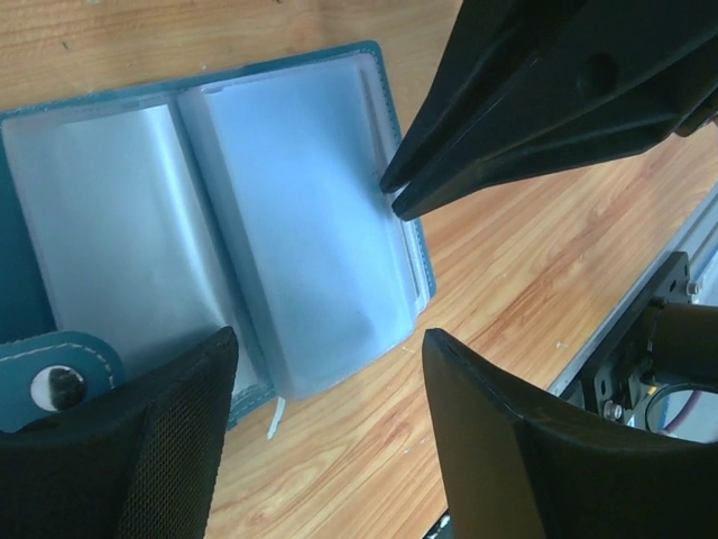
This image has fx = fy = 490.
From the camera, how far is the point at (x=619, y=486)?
5.1 cm.
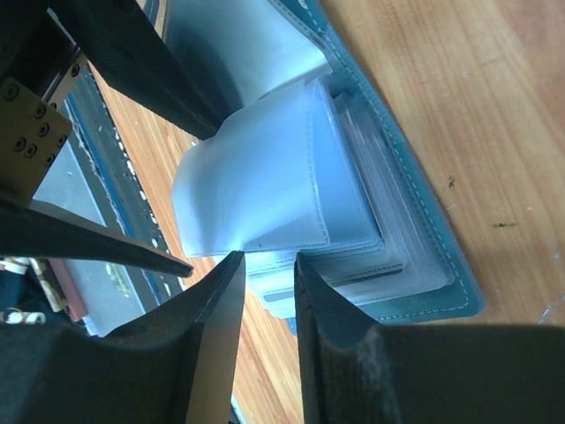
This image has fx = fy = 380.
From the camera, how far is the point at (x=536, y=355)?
3.2 cm.
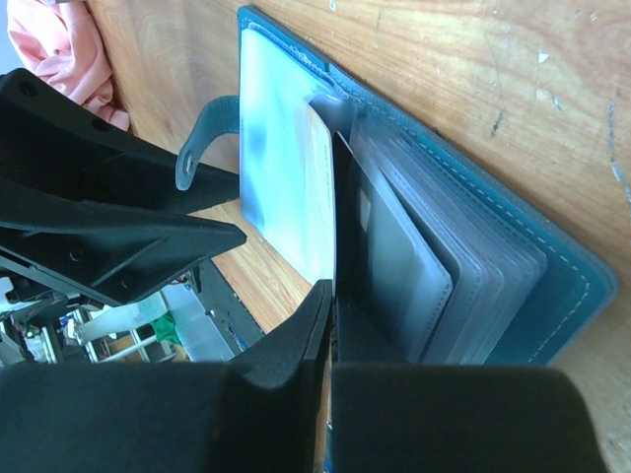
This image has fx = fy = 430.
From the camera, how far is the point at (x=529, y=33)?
7.8 cm.
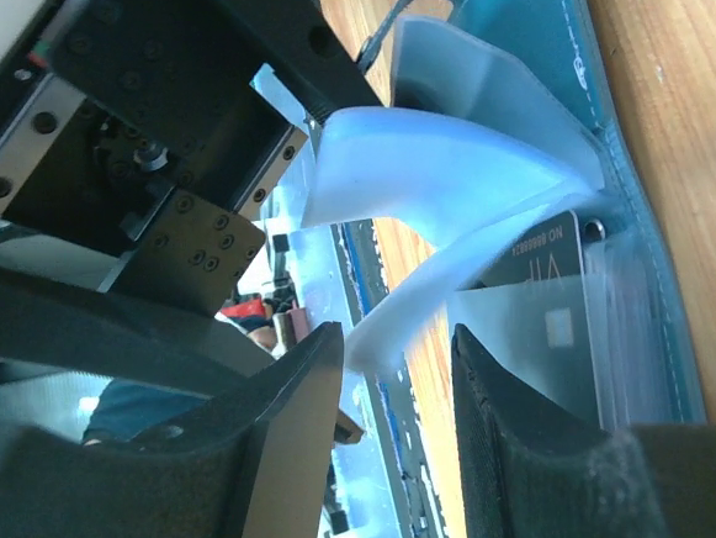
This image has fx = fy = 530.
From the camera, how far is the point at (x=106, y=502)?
4.6 cm.
